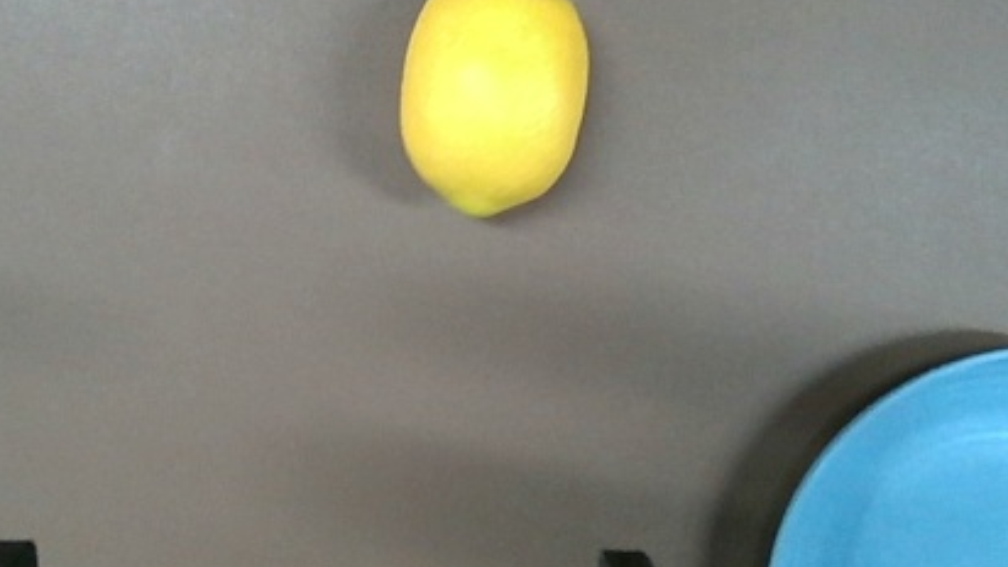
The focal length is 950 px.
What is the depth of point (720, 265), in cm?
36.4
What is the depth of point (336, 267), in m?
0.366
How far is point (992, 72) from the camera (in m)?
0.356
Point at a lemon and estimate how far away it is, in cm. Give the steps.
Pixel: (495, 91)
Edge pixels: (403, 69), (586, 92)
Span in the image = √((586 − 403)² + (92 − 69)²) = 184 px
Physical span ≈ 6.0 cm
Distance from the camera = focal length × physical span ÷ span in the image = 950 × 6.0 ÷ 184 = 31.0 cm
